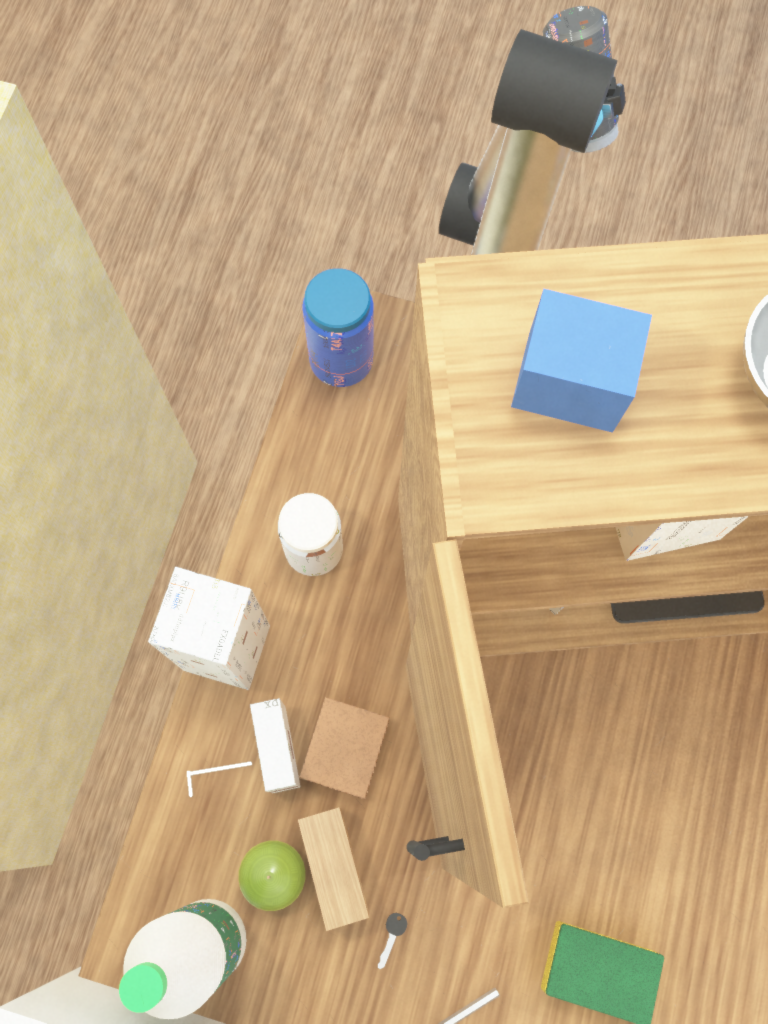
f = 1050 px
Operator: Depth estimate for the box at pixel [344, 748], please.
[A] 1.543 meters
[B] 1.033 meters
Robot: [B] 1.033 meters
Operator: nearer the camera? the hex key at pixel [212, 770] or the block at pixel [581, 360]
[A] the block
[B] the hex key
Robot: [A] the block
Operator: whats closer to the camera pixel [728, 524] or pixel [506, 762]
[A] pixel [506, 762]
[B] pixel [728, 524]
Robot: [B] pixel [728, 524]
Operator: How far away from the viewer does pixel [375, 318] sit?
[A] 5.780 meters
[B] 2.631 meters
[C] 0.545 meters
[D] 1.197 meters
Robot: [D] 1.197 meters
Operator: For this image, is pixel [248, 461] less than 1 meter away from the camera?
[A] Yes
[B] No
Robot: [B] No
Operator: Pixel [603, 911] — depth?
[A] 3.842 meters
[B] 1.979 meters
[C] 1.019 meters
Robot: [C] 1.019 meters
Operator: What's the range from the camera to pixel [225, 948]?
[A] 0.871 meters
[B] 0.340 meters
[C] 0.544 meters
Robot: [A] 0.871 meters
